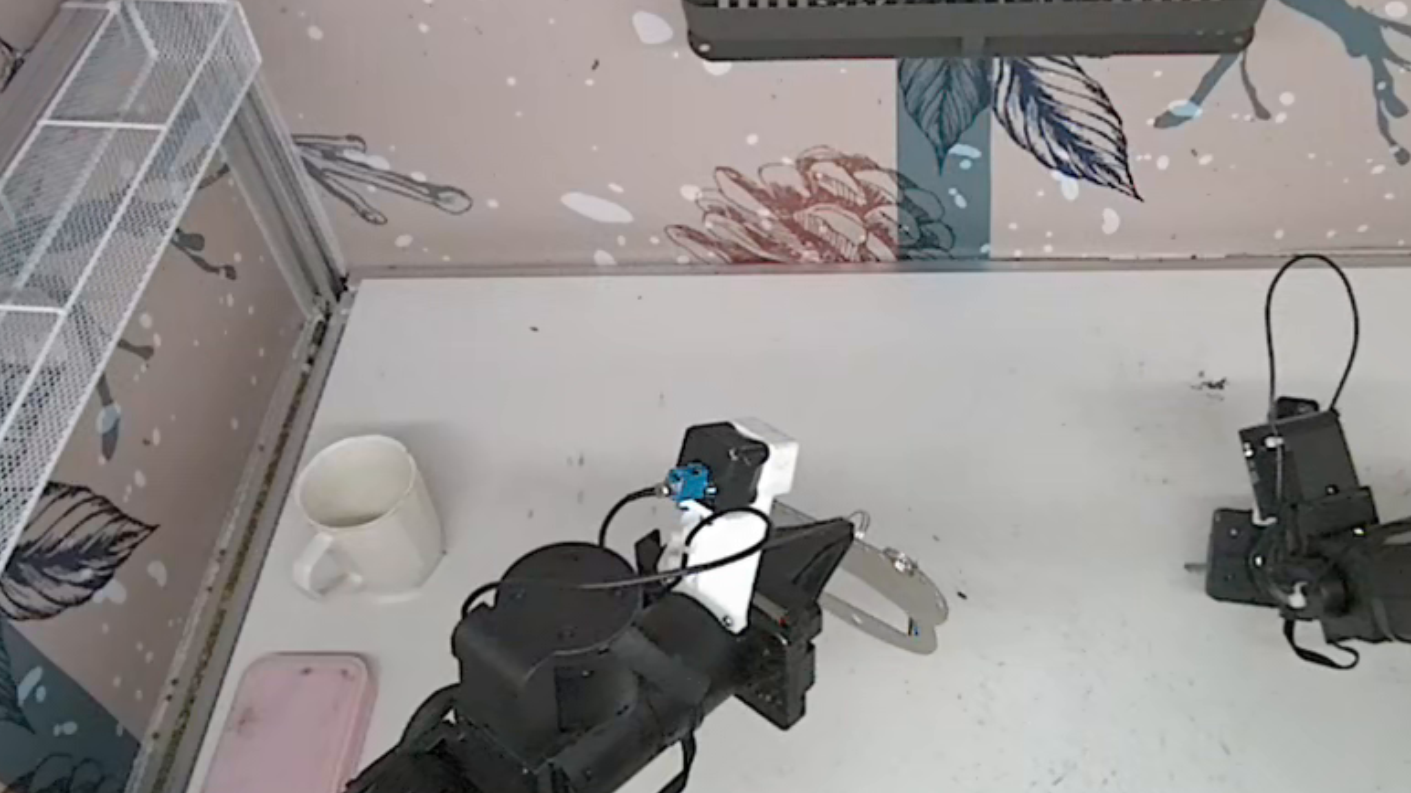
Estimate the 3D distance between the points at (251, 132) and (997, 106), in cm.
65.1
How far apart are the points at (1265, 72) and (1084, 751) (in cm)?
59.5
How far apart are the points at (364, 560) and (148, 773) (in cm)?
23.2
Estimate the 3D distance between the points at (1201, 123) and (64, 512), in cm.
94.9
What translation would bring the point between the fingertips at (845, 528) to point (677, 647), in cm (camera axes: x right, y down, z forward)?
-7.3, 4.3, -10.0
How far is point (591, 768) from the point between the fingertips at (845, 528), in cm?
19.4
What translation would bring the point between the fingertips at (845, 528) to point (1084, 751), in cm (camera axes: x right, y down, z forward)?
16.1, 18.4, 23.5
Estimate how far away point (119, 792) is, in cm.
97.7
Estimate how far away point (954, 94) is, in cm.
116.8
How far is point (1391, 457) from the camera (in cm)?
109.8
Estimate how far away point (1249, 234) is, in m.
1.285
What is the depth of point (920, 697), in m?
0.964
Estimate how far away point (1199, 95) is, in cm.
116.6
